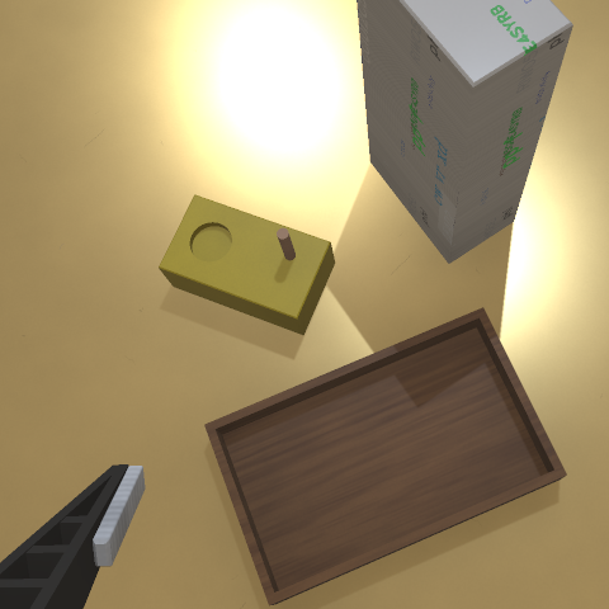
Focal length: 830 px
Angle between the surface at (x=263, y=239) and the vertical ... 90 degrees
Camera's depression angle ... 70 degrees
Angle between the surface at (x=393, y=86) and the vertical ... 0 degrees
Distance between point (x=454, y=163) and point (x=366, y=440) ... 5 inches
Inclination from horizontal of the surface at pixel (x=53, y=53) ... 0 degrees
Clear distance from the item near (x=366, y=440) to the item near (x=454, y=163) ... 1 inch
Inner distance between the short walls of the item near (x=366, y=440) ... 4 inches
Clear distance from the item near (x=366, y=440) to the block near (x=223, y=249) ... 1 inch
